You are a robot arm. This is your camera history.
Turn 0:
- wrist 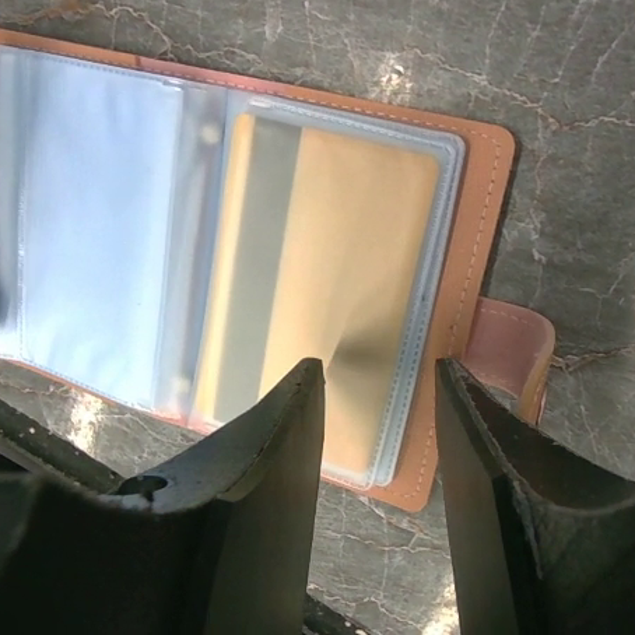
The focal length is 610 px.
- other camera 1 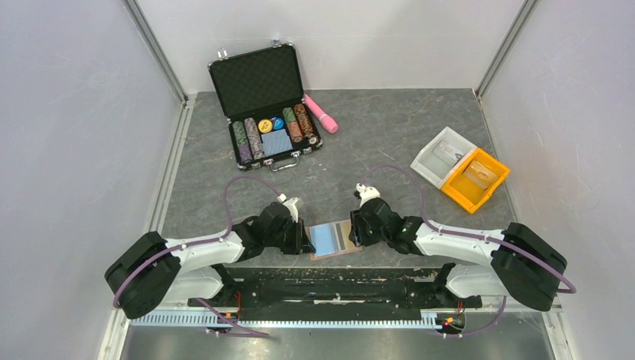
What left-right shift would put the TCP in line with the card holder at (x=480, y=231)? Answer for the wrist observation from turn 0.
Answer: 24 mm to the right
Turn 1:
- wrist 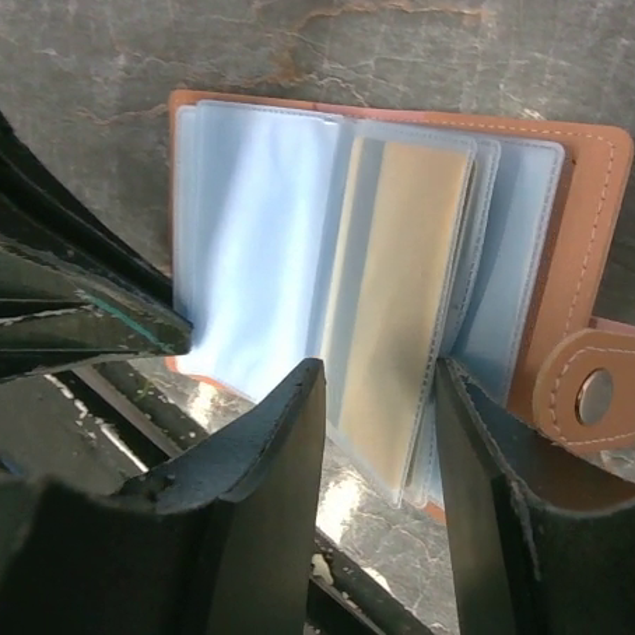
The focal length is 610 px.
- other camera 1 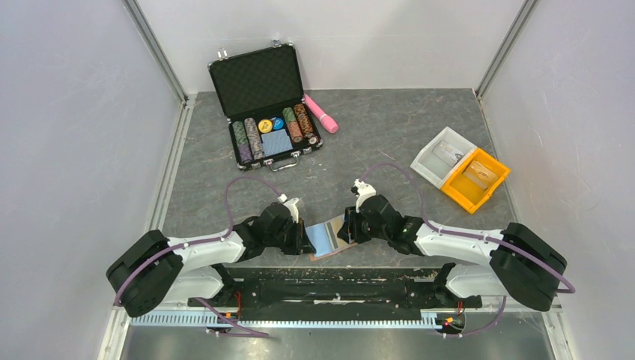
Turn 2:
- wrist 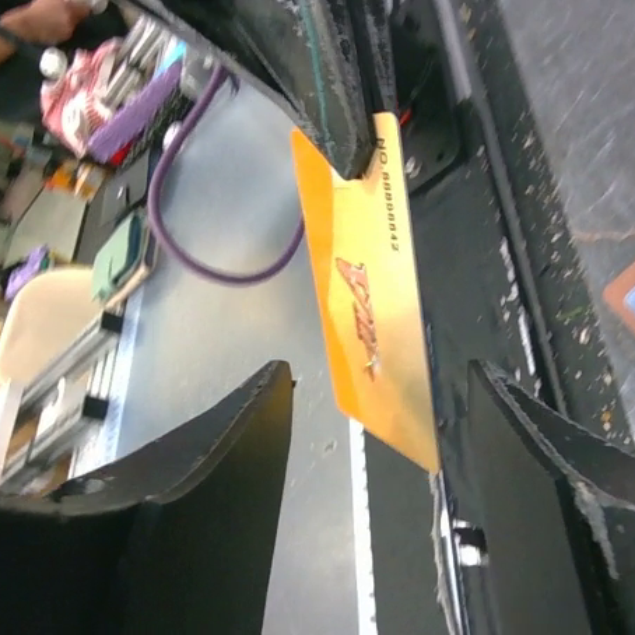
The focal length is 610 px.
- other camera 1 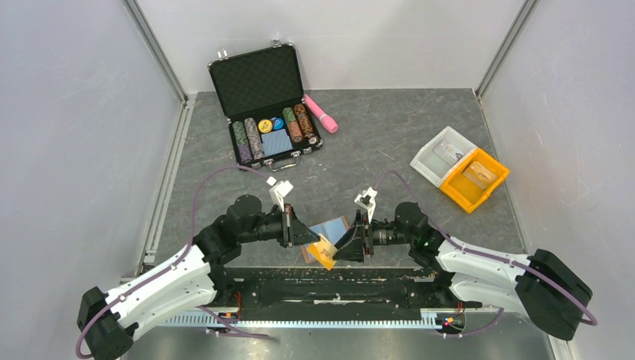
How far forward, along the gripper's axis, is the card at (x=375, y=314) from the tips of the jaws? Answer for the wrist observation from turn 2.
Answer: approximately 10 mm
